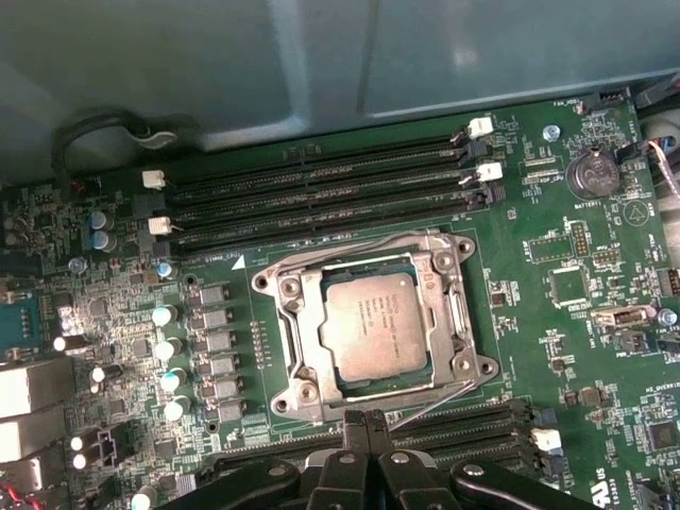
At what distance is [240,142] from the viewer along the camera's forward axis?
0.197m

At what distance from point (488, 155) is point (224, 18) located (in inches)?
5.18

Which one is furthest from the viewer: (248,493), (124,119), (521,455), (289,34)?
(521,455)

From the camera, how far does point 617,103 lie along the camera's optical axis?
0.199 m

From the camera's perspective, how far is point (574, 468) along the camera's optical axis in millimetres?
188

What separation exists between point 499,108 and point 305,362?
150 millimetres

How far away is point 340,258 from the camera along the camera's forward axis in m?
0.191

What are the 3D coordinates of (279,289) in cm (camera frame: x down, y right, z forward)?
(1.3, -2.7, 18.5)

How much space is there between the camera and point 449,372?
0.183 meters

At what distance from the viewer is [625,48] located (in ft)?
0.548

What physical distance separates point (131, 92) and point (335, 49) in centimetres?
7.3

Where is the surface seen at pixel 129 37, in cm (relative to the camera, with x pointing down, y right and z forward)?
(-6.3, -5.9, 11.7)

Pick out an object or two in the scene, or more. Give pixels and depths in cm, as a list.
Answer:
- green motherboard (553,351): 19.2 cm
- shiny cpu cover (374,327): 18.3 cm

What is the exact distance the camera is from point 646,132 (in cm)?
21.8

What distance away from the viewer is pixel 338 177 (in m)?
0.194

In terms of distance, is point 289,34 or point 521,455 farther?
point 521,455

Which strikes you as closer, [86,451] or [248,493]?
[248,493]

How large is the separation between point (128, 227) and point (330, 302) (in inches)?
3.93
